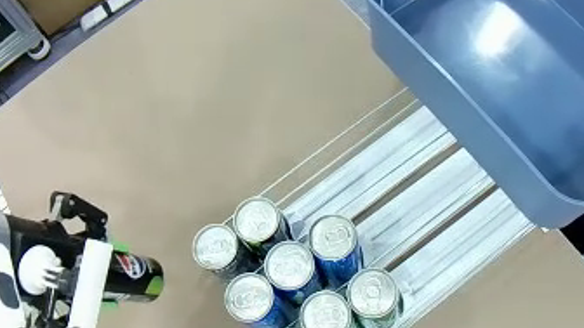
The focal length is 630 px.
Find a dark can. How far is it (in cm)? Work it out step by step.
Position in the image: (289, 261)
Edge pixels: (273, 247), (311, 292)
Span in the image = sqrt((311 - 273)^2 + (292 - 247)^2) = 59 px
Real span ≈ 6.1 cm
Distance from the camera = focal length * real span / span in the image = 630 * 6.1 / 59 = 65.1 cm
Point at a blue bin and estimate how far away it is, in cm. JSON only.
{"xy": [544, 61], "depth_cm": 58.7}
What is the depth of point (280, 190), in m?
0.822
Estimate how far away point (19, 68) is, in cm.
200.6
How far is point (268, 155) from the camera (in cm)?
84.1
